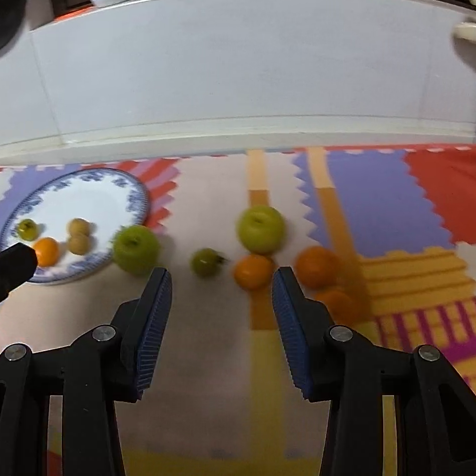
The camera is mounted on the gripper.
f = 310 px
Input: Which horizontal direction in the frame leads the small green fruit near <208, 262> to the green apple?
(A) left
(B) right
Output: A
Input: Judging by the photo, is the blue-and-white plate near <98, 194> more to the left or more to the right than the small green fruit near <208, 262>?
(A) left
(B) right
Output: A
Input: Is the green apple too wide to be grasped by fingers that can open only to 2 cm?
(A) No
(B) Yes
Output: B
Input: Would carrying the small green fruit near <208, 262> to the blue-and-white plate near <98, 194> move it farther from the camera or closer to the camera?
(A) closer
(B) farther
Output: B
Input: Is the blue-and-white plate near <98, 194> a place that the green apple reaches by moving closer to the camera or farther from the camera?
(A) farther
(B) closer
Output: A
